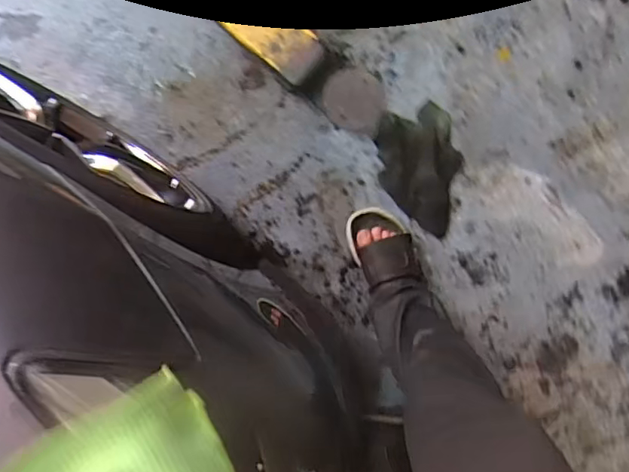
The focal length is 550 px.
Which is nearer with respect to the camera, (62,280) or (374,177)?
(62,280)

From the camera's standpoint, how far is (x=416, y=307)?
3.175 feet

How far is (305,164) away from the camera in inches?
42.94

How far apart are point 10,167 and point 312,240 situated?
0.614 m

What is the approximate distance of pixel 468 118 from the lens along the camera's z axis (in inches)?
42.46

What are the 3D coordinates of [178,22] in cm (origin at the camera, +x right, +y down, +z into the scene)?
(-27.2, -42.5, 107.9)

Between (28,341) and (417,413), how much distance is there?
45.0 cm

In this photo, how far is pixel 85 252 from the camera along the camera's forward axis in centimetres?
64.0

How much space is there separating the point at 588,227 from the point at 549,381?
309 mm

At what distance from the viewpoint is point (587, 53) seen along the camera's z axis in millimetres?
1053

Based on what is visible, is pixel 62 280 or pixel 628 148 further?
pixel 628 148

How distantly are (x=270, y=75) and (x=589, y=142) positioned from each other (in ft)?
2.050

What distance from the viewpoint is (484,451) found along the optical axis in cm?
54.3

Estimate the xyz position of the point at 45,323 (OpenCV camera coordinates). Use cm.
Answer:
(-31.1, 10.1, 61.8)

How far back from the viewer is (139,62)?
1.086 meters

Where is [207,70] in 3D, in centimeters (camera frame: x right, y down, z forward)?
(-21.5, -33.2, 108.5)

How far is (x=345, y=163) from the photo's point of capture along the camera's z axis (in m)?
1.091

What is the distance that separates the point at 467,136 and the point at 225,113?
480 mm

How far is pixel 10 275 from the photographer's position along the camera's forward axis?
601 millimetres

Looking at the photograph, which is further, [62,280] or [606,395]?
[606,395]

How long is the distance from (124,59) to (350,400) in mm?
800
